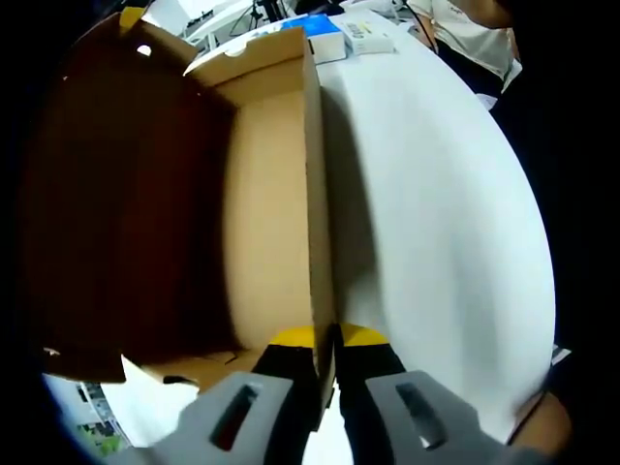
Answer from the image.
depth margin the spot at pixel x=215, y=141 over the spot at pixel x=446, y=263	6.9 cm
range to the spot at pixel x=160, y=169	14.4 cm
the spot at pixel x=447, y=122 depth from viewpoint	16.8 cm
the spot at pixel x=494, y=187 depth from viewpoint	14.4 cm
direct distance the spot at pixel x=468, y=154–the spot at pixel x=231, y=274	25.7 cm
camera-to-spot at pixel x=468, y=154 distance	15.6 cm
